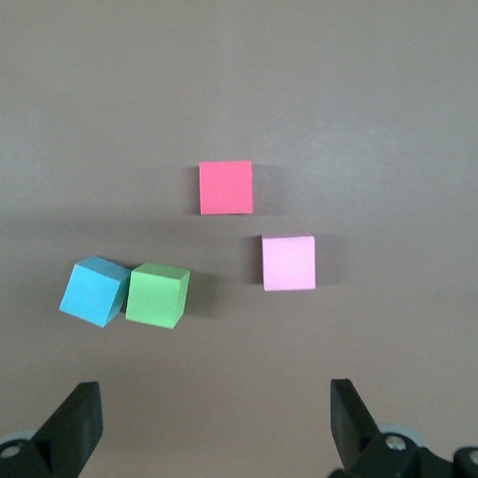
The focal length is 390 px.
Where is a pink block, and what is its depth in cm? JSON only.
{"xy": [225, 181], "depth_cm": 44.4}
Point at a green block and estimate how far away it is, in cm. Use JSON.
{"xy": [157, 289], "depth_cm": 45.6}
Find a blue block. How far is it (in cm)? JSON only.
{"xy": [97, 284], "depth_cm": 45.9}
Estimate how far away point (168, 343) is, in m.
0.530
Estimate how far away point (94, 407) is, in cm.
14.3
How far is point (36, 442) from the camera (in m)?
0.113
